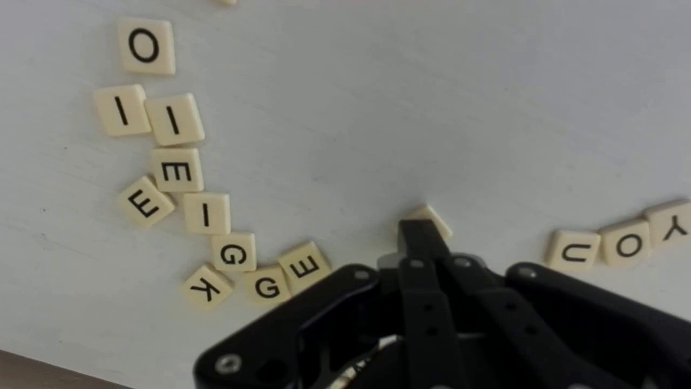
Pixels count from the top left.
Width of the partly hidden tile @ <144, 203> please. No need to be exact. about 2 cm
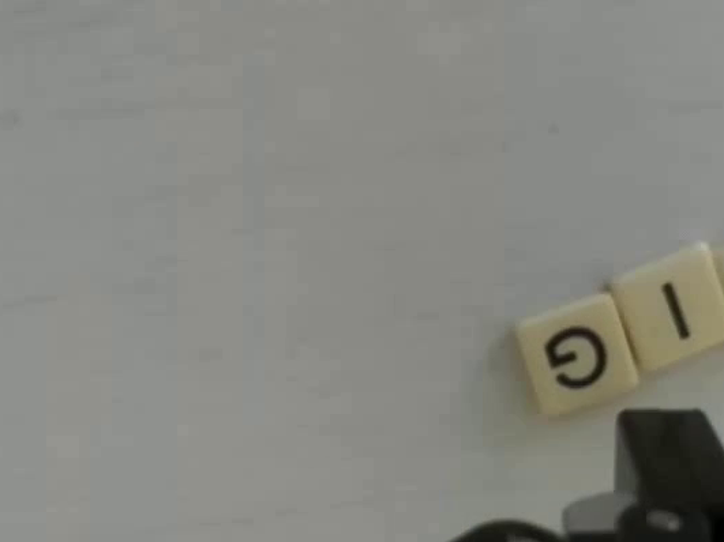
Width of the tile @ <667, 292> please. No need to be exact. about 2 cm
